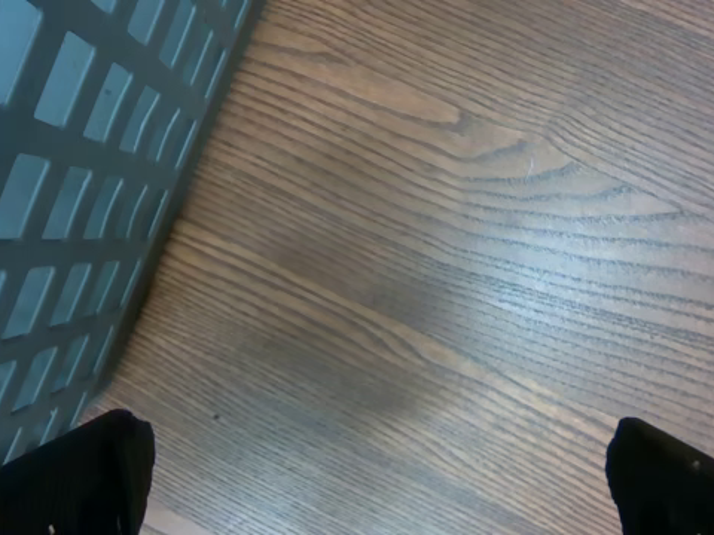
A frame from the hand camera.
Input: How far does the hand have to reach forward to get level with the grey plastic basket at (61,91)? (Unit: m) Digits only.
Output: 0.075
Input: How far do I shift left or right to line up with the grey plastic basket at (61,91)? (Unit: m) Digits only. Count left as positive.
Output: +0.089
